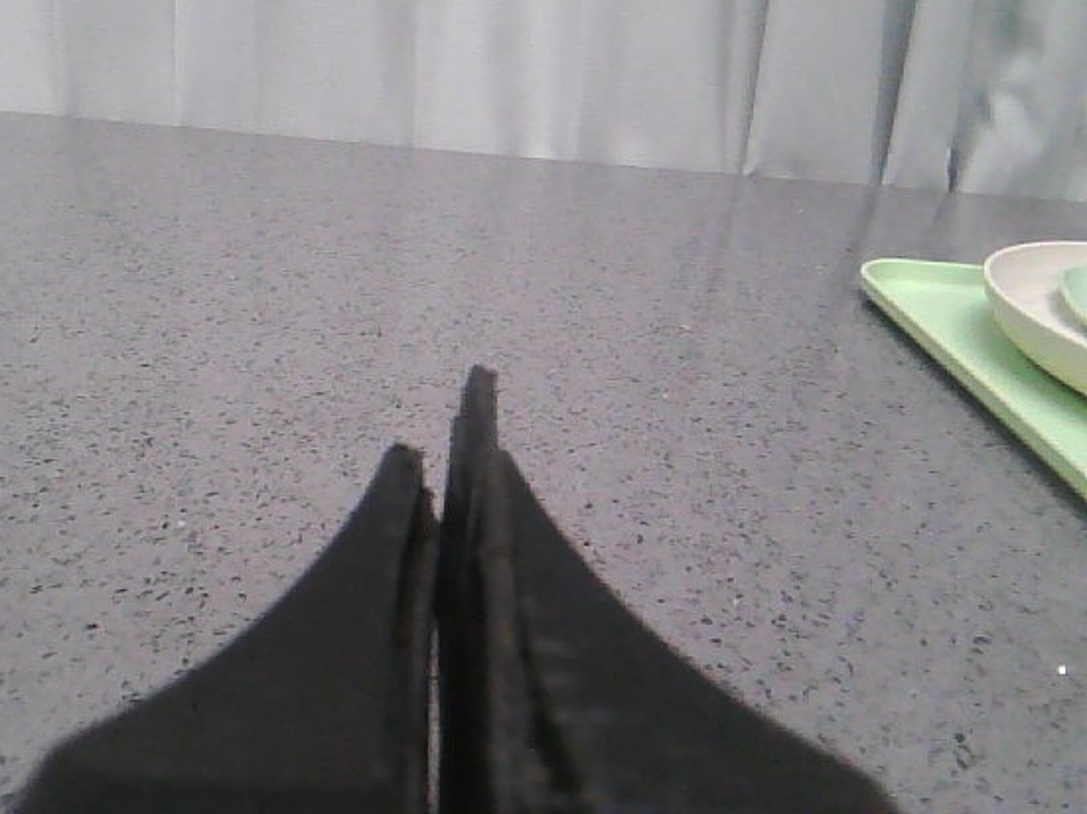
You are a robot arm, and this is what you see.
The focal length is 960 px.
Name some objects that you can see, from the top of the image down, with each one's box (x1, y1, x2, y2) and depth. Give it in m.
white bowl: [984, 242, 1087, 394], 0.493 m
green cutting board: [860, 258, 1087, 497], 0.492 m

